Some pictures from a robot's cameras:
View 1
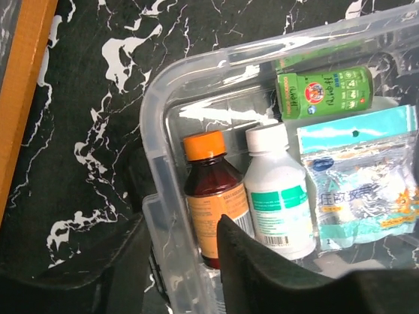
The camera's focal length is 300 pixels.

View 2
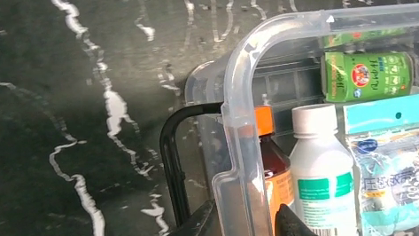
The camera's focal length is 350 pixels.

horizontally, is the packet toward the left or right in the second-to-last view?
Right.
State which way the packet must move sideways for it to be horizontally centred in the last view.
Left.
